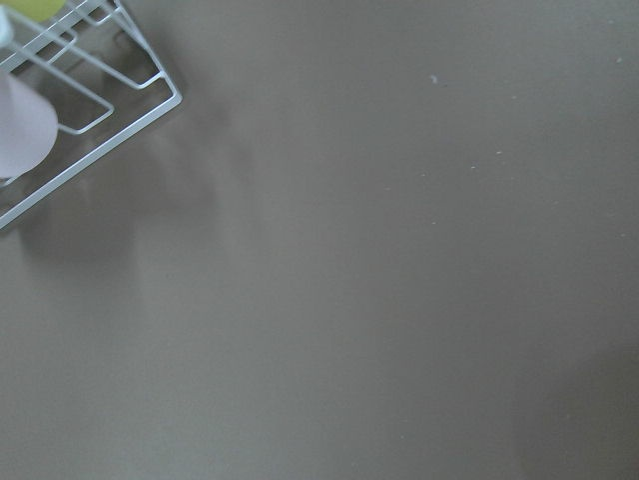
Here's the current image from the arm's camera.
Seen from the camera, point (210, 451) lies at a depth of 408 millimetres.
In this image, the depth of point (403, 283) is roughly 400 millimetres.
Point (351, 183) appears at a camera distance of 411 millimetres.
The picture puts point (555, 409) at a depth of 379 millimetres.
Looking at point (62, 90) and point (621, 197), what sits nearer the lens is point (621, 197).
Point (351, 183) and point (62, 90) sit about 293 millimetres from each other.
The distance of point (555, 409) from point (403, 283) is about 159 millimetres.
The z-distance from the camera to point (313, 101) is 420 millimetres.
